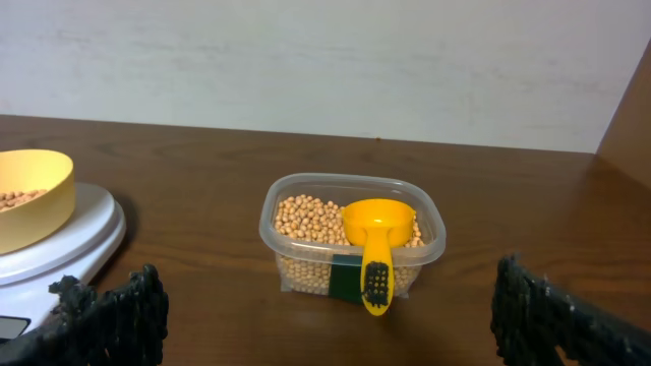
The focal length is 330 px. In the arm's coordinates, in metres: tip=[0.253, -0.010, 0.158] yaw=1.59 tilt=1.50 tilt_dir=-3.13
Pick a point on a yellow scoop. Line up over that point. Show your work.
Yellow scoop: at (376, 217)
Going straight down, the gripper lands: below the image
Gap right in the image ≈ 0.057 m
Gap up in the image ≈ 0.196 m
Image right, in the arm's axes = (cos(yaw), sin(yaw)) = (cos(1.59), sin(1.59)) = (-0.019, 1.000)
Image up, in the arm's axes = (-sin(yaw), cos(yaw)) = (-1.000, -0.019)
Move = gap right × image right + gap up × image up = 0.057 × (-0.019, 1.000) + 0.196 × (-1.000, -0.019) = (-0.197, 0.053) m
Goal = tip + move = (0.253, -0.010) + (-0.197, 0.053) = (0.056, 0.043) m
Distance to move = √((-0.197)² + 0.053²) = 0.204 m
Lined up to begin with (within 0.02 m)? 0.204 ≥ 0.02, so no
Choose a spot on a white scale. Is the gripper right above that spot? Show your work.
White scale: at (73, 252)
Going straight down, the gripper lands: below the image
Gap right in the image ≈ -0.212 m
Gap up in the image ≈ 0.154 m
Image right, in the arm's axes = (cos(yaw), sin(yaw)) = (cos(1.59), sin(1.59)) = (-0.019, 1.000)
Image up, in the arm's axes = (-sin(yaw), cos(yaw)) = (-1.000, -0.019)
Move = gap right × image right + gap up × image up = -0.212 × (-0.019, 1.000) + 0.154 × (-1.000, -0.019) = (-0.150, -0.215) m
Goal = tip + move = (0.253, -0.010) + (-0.150, -0.215) = (0.103, -0.225) m
Distance to move = √((-0.150)² + (-0.215)²) = 0.262 m
Lined up (within 0.02 m)? 0.262 ≥ 0.02, so no
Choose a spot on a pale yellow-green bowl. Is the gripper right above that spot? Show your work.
Pale yellow-green bowl: at (35, 169)
Going straight down, the gripper lands: below the image
Gap right in the image ≈ -0.288 m
Gap up in the image ≈ 0.229 m
Image right, in the arm's axes = (cos(yaw), sin(yaw)) = (cos(1.59), sin(1.59)) = (-0.019, 1.000)
Image up, in the arm's axes = (-sin(yaw), cos(yaw)) = (-1.000, -0.019)
Move = gap right × image right + gap up × image up = -0.288 × (-0.019, 1.000) + 0.229 × (-1.000, -0.019) = (-0.224, -0.292) m
Goal = tip + move = (0.253, -0.010) + (-0.224, -0.292) = (0.029, -0.302) m
Distance to move = √((-0.224)² + (-0.292)²) = 0.368 m
Lined up (within 0.02 m)? 0.368 ≥ 0.02, so no
